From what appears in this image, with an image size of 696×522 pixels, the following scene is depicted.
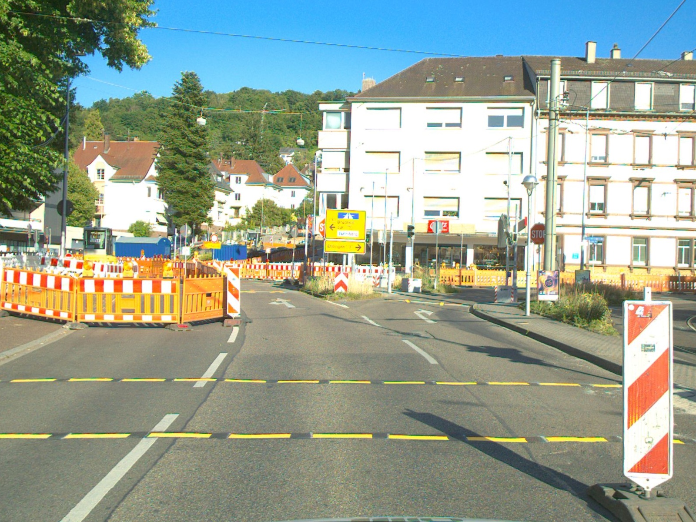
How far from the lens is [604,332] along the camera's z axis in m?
15.1

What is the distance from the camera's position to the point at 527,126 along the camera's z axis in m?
47.5

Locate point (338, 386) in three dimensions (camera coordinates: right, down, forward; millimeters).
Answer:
(-116, 1453, 8594)

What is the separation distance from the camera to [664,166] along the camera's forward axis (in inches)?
1850

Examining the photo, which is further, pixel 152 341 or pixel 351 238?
pixel 351 238

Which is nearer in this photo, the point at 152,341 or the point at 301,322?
the point at 152,341

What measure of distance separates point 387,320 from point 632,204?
34.5m

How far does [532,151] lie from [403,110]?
9309 millimetres

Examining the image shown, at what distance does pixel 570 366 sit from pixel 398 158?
3980cm

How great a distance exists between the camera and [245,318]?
668 inches

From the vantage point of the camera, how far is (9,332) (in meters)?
13.6

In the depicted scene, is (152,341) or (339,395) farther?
(152,341)

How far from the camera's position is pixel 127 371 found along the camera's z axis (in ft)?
31.5

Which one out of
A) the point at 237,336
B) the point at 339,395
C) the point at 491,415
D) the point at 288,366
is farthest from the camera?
the point at 237,336

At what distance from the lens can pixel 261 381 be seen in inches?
351

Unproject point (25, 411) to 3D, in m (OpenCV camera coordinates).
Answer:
(-3.20, 1.43, 7.09)

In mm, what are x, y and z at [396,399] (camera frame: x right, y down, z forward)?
(537, 1475, 7853)

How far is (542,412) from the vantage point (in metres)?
7.19

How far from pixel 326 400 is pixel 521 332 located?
8.77 m

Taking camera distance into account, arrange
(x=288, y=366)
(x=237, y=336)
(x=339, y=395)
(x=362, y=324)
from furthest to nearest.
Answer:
(x=362, y=324), (x=237, y=336), (x=288, y=366), (x=339, y=395)

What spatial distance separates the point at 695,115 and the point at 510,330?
124ft

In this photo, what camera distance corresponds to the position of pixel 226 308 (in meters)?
16.9

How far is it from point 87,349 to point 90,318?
11.8 ft
